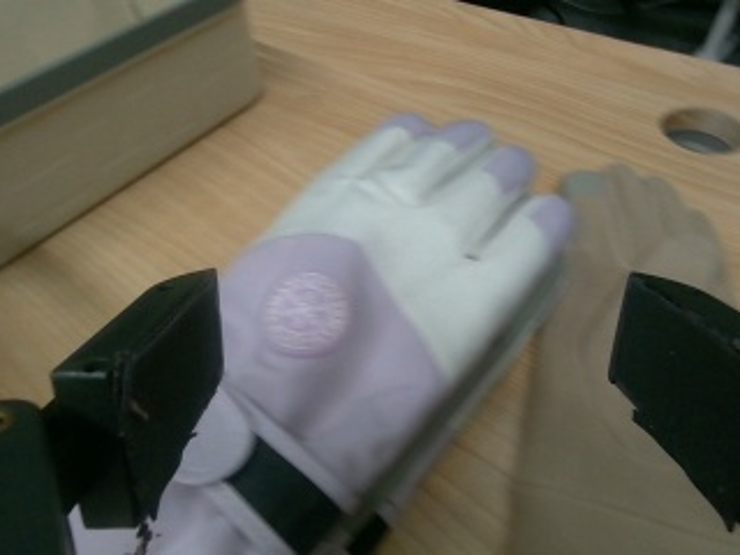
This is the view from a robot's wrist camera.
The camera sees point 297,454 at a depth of 14 cm.
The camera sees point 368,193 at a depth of 20 cm.
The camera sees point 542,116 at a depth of 34 cm.
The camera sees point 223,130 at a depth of 36 cm.
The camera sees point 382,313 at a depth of 17 cm.
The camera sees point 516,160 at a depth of 22 cm.
